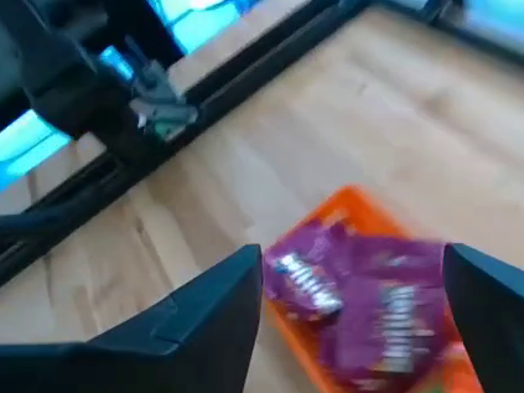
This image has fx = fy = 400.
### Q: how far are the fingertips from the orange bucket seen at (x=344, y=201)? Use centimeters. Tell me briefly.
The orange bucket seen at (x=344, y=201) lies roughly 22.0 cm from the fingertips.

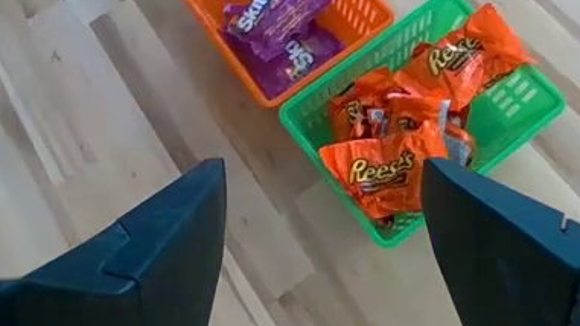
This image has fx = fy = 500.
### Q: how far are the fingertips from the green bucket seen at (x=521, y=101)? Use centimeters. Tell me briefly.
The green bucket seen at (x=521, y=101) lies roughly 27.8 cm from the fingertips.

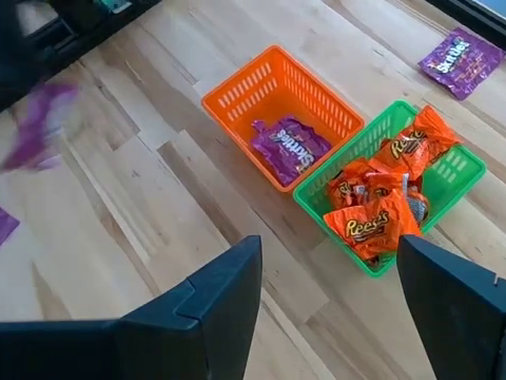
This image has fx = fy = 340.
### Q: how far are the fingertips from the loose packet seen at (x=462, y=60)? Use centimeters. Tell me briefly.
The loose packet seen at (x=462, y=60) lies roughly 40.2 cm from the fingertips.

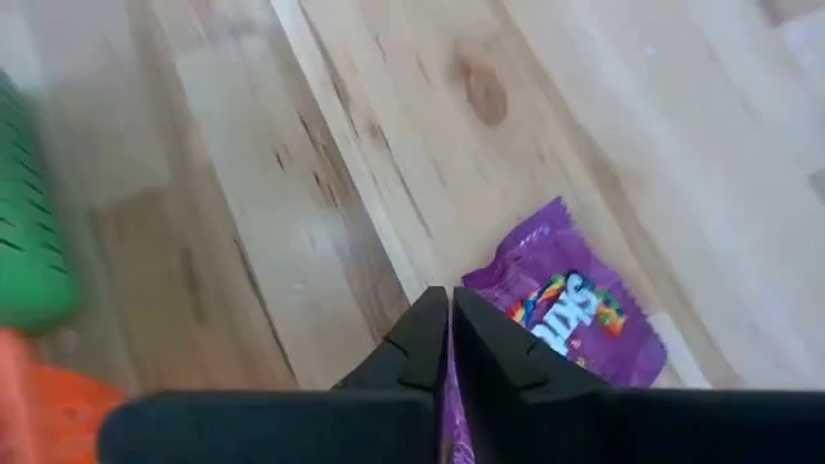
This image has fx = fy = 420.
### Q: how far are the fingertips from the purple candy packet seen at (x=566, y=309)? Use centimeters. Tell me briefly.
The purple candy packet seen at (x=566, y=309) lies roughly 5.4 cm from the fingertips.

